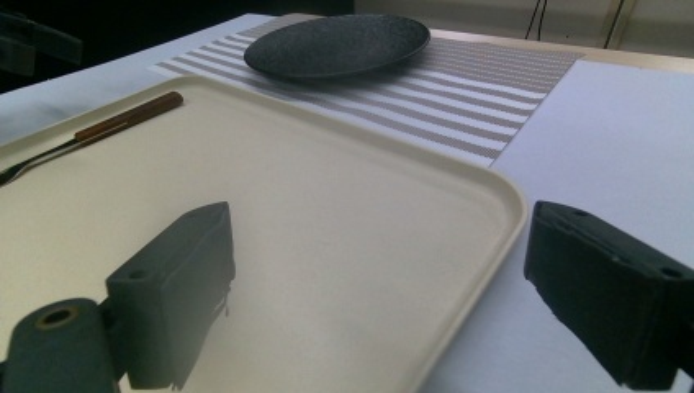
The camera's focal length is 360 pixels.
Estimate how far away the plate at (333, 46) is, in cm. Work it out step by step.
Physical size ~ 20.2 cm
Opposite edges: (244, 57), (429, 36)
Size in pixels = sqrt((429 - 244)**2 + (57 - 36)**2) = 186 px
Distance = focal length * physical size / size in pixels = 360 * 20.2 / 186 = 39.1 cm
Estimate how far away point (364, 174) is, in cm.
23.6
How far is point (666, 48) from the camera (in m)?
1.14
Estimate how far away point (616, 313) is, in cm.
6.8
